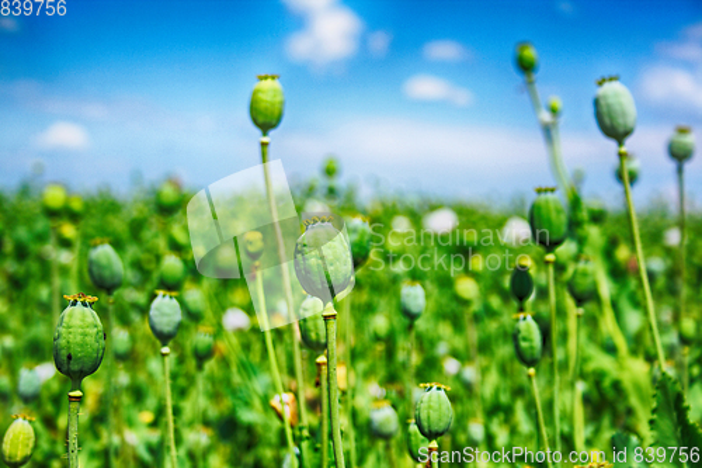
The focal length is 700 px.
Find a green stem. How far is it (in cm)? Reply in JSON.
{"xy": [289, 305], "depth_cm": 50.3}
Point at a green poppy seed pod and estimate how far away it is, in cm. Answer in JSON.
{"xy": [79, 339], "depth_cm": 42.2}
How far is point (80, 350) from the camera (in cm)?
42.2
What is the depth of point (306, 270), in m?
0.428
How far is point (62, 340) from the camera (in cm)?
42.1
